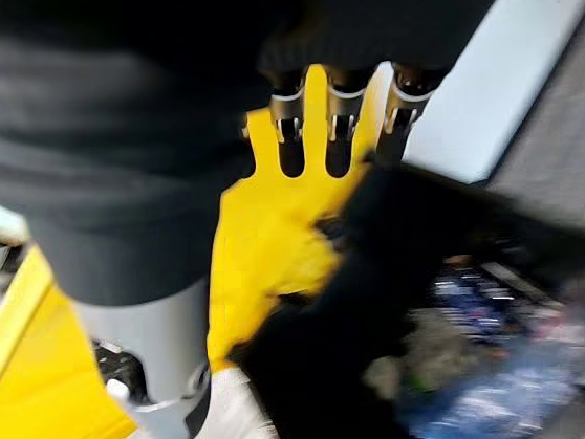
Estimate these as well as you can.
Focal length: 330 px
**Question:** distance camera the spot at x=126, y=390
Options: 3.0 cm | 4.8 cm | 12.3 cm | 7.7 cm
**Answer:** 7.7 cm

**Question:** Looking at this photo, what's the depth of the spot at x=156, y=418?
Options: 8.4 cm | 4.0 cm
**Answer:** 8.4 cm

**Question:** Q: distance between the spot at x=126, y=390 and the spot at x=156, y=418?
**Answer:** 1.4 cm.

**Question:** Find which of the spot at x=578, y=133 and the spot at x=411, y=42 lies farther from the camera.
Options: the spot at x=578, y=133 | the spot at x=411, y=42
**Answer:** the spot at x=578, y=133

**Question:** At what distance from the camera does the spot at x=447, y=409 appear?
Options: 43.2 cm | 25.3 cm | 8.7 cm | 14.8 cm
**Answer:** 43.2 cm

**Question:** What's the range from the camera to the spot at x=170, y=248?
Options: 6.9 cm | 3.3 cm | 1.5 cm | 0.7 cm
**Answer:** 6.9 cm

